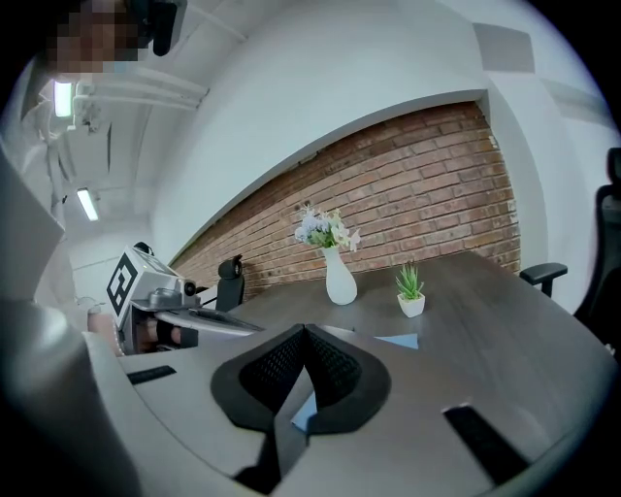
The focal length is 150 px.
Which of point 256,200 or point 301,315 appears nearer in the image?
point 301,315

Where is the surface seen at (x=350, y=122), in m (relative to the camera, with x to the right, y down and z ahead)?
(0.192, -0.569, 0.505)

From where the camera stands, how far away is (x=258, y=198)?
3.263ft

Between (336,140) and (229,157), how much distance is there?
2.517ft

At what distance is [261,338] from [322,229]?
37.9 centimetres

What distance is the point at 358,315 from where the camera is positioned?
0.394 m

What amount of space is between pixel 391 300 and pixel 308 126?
0.829 metres

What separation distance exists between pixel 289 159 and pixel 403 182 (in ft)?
1.909

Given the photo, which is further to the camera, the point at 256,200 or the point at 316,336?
the point at 256,200

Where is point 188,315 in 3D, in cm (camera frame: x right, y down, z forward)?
(-11.0, 5.9, 10.8)

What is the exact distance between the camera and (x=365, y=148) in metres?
0.613

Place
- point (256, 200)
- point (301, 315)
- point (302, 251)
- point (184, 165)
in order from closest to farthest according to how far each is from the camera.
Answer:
point (301, 315)
point (302, 251)
point (256, 200)
point (184, 165)

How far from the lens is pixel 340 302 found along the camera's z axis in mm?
485

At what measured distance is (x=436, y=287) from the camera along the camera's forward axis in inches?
14.07

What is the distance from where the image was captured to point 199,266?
69.62 inches

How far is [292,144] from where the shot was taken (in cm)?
64.9

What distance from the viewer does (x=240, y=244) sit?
3.929ft
